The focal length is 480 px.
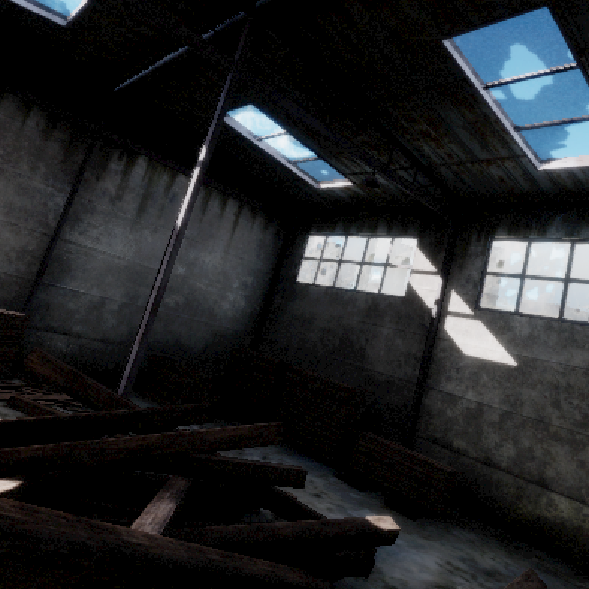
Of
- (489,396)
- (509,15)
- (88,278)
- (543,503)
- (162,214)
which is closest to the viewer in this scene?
(509,15)

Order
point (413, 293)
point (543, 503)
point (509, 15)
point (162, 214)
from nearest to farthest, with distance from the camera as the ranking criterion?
point (509, 15)
point (543, 503)
point (413, 293)
point (162, 214)

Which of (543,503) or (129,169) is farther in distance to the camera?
(129,169)

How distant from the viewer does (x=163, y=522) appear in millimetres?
4144

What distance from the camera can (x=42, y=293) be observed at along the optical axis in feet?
48.8

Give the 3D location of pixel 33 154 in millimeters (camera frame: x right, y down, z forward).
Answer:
(-7379, -4056, 14193)

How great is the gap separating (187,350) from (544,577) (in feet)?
41.7

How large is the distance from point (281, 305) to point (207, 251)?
3549 mm

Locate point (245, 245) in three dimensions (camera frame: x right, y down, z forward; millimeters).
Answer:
(-1827, -1947, 18767)

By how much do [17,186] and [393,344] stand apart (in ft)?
38.2

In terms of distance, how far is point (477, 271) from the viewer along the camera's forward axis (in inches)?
502

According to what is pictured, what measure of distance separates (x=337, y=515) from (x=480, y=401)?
15.8 ft

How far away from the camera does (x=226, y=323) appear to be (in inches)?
736

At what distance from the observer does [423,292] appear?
1397 cm

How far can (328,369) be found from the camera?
53.1ft

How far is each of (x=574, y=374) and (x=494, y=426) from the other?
2303mm

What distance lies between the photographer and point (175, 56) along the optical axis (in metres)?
11.4

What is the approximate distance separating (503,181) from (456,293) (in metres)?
3.34

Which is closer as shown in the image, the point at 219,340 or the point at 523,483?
the point at 523,483

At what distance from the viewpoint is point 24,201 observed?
14.2 metres

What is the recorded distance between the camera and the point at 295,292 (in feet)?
61.0

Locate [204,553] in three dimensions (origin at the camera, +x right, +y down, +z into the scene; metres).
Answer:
(-0.56, 1.65, 3.38)
